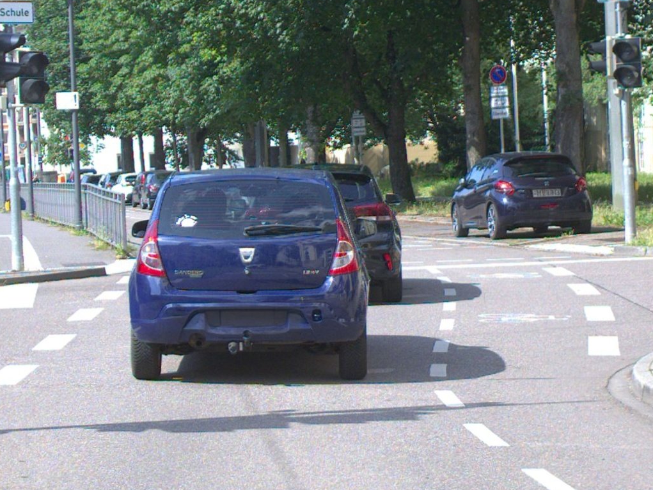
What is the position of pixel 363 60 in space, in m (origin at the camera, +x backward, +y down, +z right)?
(-61.07, -5.11, 1.03)

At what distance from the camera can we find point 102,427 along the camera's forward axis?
1258cm

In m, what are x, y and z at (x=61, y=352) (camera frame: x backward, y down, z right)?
(-17.90, 0.87, -2.17)

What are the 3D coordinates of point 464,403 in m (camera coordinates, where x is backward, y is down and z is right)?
(-14.04, 1.01, 0.88)

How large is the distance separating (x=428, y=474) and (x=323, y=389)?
160 inches

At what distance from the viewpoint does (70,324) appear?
67.7 feet

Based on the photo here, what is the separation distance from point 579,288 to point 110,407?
10897 millimetres

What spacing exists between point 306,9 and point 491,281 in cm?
2725

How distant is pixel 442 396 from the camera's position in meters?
14.4

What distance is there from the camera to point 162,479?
1076cm

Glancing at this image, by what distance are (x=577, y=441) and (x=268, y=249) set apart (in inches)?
141

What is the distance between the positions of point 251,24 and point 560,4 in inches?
346

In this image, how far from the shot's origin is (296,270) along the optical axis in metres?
15.1

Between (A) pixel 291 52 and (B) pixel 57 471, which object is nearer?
(B) pixel 57 471

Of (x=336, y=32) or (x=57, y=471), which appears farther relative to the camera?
(x=336, y=32)

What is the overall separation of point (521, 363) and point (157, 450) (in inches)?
222

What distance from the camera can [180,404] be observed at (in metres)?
13.9

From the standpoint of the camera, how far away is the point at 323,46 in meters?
58.1

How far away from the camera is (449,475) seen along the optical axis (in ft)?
36.1

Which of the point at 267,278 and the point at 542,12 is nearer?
the point at 267,278

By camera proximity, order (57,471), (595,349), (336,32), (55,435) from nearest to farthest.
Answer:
(57,471) → (55,435) → (595,349) → (336,32)

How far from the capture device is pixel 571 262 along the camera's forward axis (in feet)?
93.4

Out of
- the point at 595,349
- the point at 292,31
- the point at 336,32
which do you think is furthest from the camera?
the point at 336,32
